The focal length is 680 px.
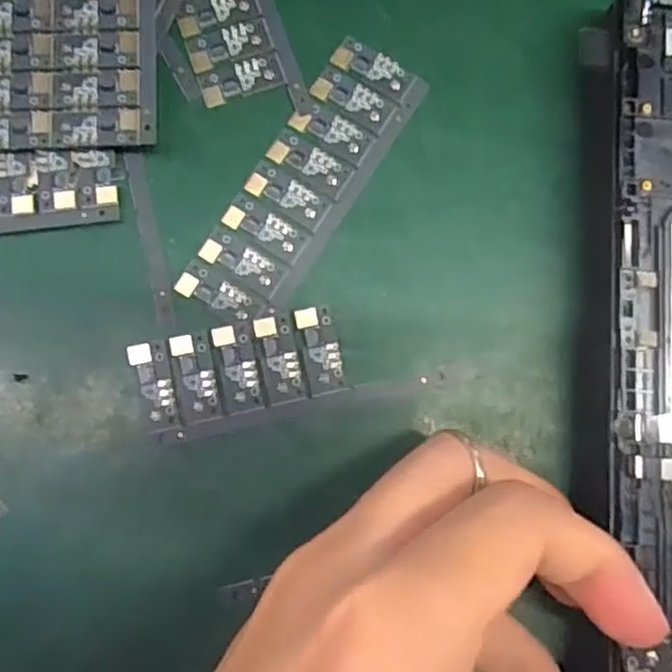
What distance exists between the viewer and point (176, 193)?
206 mm

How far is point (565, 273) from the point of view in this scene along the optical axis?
8.21 inches

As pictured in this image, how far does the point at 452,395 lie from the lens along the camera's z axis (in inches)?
7.85

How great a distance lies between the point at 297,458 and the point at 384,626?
0.257ft

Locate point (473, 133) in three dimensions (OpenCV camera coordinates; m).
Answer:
(0.044, -0.064, 0.216)

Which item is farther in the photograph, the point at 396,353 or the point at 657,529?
the point at 396,353

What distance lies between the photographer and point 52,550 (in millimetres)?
192

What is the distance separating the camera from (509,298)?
208mm

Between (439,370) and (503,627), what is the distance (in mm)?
71

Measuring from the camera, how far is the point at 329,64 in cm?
21.4

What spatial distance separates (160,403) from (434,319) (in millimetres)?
84

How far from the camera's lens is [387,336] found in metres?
0.200

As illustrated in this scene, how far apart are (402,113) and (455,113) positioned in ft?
0.060

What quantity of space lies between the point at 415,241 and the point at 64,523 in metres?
0.131

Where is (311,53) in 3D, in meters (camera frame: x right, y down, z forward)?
(-0.008, -0.089, 0.216)

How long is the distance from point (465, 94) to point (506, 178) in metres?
0.030

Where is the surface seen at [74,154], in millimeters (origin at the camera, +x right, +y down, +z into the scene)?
(-78, -54, 203)

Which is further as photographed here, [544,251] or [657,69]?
[544,251]

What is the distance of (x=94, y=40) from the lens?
0.205 m

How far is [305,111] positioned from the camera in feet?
0.692
